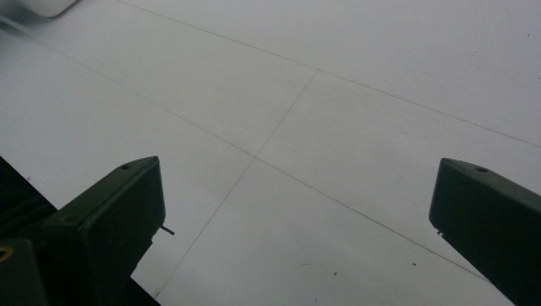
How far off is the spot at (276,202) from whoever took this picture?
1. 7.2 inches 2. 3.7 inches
1
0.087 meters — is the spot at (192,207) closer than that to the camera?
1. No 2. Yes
1
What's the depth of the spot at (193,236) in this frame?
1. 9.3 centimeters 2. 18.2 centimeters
2
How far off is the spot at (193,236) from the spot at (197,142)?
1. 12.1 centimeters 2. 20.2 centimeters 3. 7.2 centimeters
3
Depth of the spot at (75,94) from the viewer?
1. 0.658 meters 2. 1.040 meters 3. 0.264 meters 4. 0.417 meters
3
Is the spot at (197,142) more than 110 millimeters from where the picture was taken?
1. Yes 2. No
1
